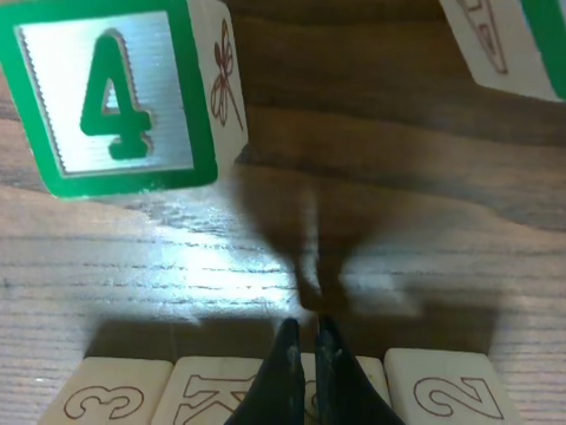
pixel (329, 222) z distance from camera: 9.7 cm.
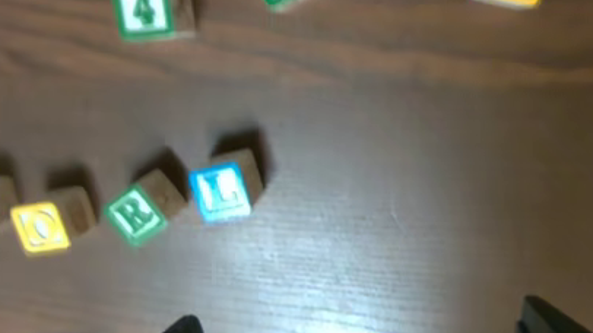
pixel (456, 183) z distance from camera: 27.7 cm.
